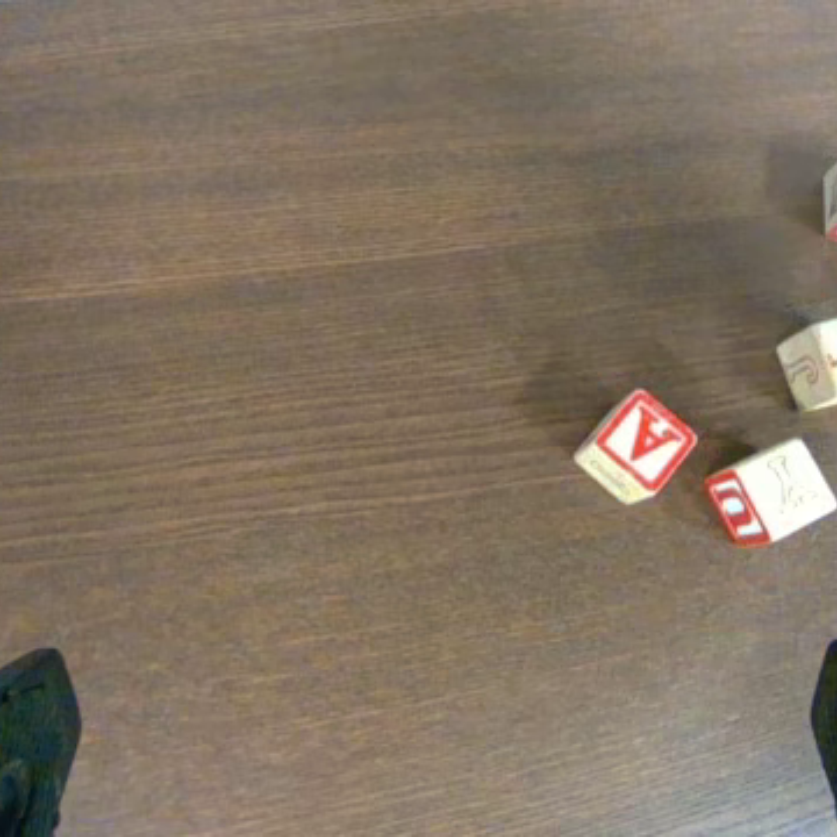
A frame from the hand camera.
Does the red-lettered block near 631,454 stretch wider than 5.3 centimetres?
no
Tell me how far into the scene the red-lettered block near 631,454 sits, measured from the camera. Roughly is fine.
0.28 metres
